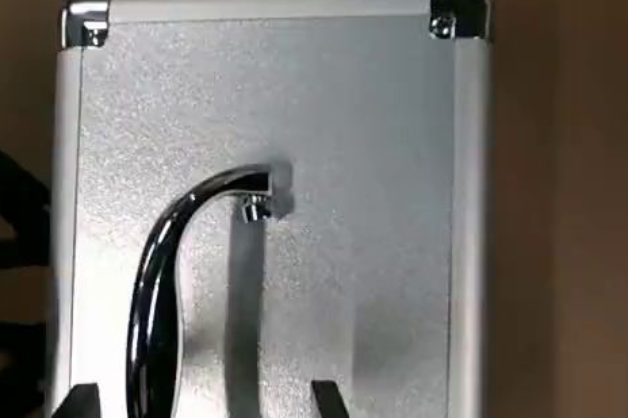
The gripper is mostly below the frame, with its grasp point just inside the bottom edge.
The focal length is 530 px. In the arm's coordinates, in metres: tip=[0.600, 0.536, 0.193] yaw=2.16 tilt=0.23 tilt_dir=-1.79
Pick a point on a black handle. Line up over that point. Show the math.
Black handle: at (154, 346)
Spot straight below the gripper: (224, 376)
Offset right in the image: about -0.018 m
Offset up in the image: about 0.014 m
Image right, in the arm's axes = (cos(yaw), sin(yaw)) = (cos(2.16), sin(2.16)) = (-0.556, 0.831)
Image up, in the arm's axes = (-sin(yaw), cos(yaw)) = (-0.831, -0.556)
Move = offset right * image right + offset up * image up = -0.018 * (-0.556, 0.831) + 0.014 * (-0.831, -0.556) = (-0.002, -0.023) m
Goal = tip + move = (0.600, 0.536) + (-0.002, -0.023) = (0.598, 0.513) m
Length of the move = sqrt((-0.002)^2 + (-0.023)^2) = 0.023 m
Lined up before moving (within 0.02 m)? 0.023 >= 0.02, so no
